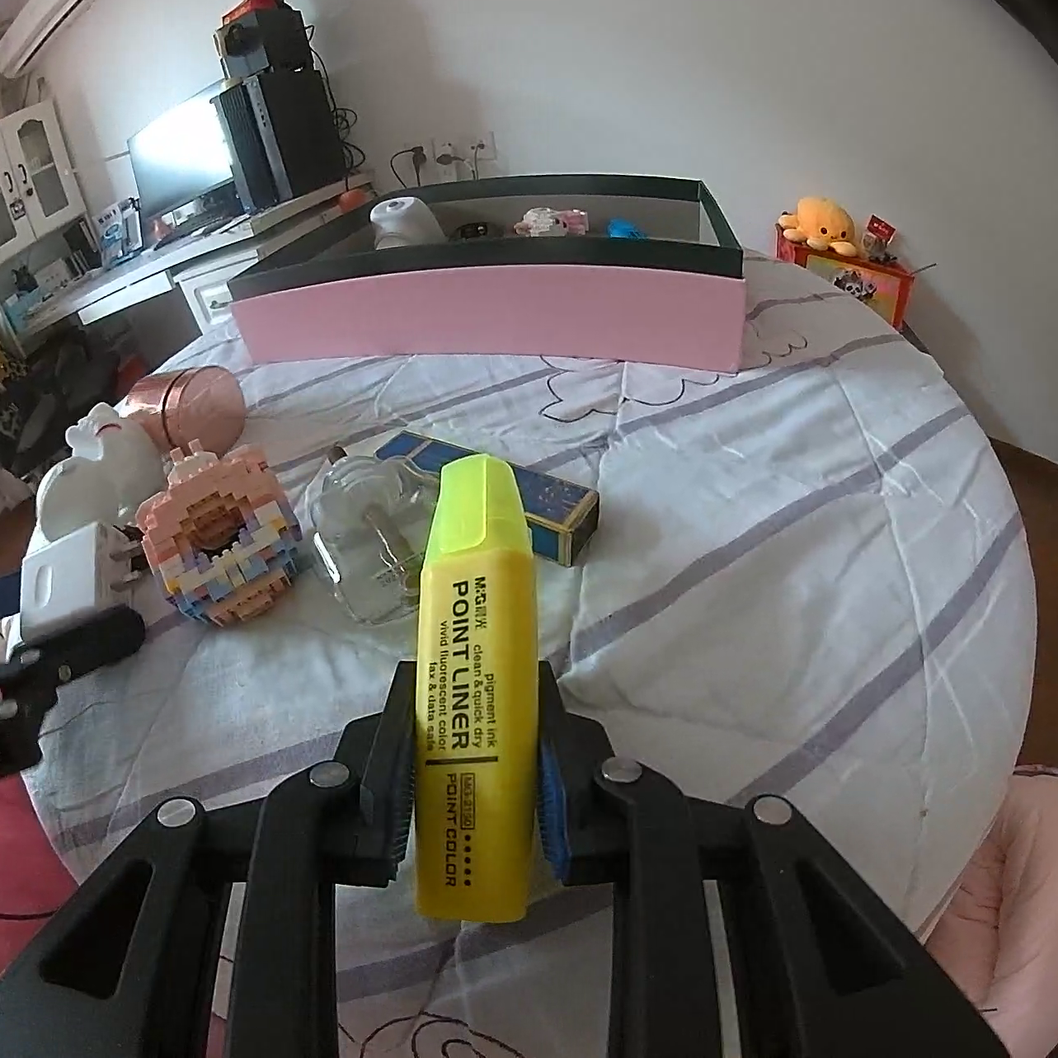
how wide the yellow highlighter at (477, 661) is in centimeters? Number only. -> 2.2
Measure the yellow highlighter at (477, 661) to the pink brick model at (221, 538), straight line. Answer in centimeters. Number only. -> 9.7
